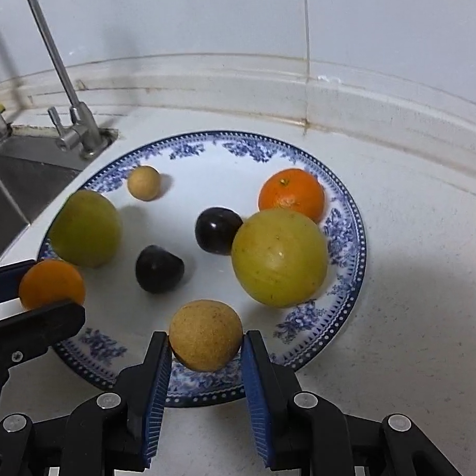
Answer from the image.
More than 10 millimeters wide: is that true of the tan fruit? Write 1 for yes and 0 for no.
1
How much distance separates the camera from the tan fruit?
108 millimeters, roughly.
